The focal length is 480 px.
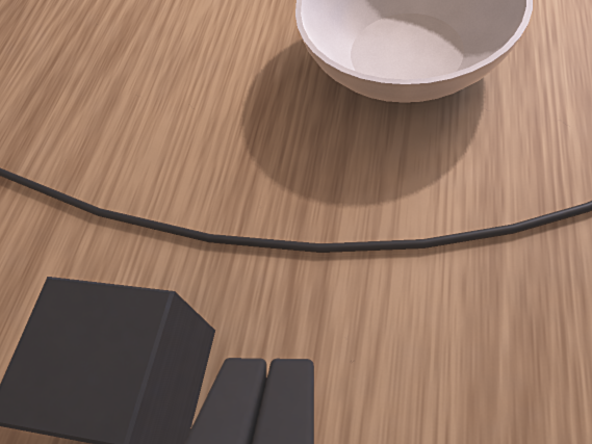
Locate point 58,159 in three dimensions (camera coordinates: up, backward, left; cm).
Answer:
(3.6, -28.5, 13.8)

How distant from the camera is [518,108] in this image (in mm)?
254

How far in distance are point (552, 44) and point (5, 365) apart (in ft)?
1.083

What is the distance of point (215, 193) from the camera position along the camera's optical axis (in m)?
0.257

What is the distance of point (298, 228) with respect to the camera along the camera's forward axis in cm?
23.9

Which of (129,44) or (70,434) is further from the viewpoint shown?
(129,44)

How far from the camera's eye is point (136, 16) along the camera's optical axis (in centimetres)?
33.9

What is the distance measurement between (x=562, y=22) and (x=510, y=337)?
0.636 feet

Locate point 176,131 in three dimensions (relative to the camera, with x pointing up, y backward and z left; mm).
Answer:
(53, -282, 69)

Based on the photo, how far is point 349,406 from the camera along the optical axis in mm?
196

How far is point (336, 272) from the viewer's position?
225mm

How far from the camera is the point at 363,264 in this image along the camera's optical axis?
8.85 inches

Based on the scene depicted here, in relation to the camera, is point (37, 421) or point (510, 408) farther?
point (510, 408)

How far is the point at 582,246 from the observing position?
8.39 inches

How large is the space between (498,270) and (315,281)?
0.269ft

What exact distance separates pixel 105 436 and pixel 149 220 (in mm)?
119

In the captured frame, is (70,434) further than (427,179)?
No
